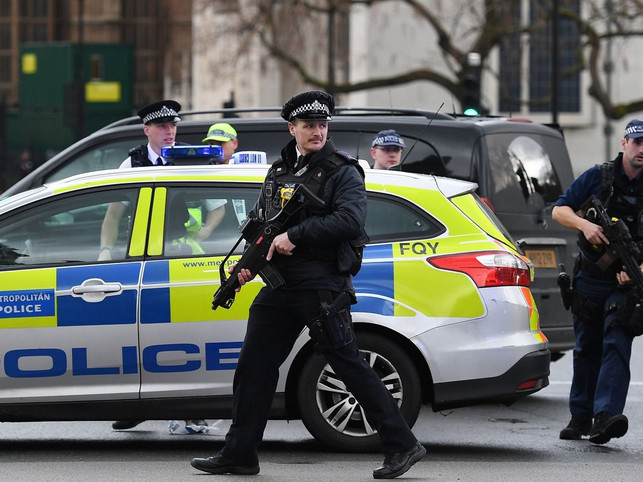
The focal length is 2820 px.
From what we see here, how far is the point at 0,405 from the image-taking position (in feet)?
48.4

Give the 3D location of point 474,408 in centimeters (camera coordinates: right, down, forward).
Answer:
(109, 120, 2011)

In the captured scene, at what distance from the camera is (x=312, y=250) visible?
1312cm

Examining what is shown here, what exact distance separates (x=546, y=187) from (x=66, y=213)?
619 cm

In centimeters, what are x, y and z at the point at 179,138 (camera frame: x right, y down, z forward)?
(-104, -75, 2072)

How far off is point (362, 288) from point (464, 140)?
4.67 m

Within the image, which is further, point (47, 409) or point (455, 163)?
point (455, 163)

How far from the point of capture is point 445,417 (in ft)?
62.5

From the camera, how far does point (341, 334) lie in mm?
13133

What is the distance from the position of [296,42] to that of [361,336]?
58007 millimetres

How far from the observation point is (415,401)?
14937 millimetres

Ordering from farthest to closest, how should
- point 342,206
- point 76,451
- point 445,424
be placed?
point 445,424, point 76,451, point 342,206

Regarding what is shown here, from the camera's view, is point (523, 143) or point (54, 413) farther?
point (523, 143)

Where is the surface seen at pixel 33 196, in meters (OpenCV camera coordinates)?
(-1.55, -0.24, 15.19)

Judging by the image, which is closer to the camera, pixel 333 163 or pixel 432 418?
pixel 333 163

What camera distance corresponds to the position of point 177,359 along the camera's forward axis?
14695 millimetres

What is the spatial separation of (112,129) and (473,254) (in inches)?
254

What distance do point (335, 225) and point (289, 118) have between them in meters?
0.69

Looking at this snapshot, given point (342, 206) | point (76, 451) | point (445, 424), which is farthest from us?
point (445, 424)

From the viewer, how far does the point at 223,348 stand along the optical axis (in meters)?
14.7

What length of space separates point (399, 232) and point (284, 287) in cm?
216

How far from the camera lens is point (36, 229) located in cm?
1510

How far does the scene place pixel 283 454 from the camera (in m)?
15.4
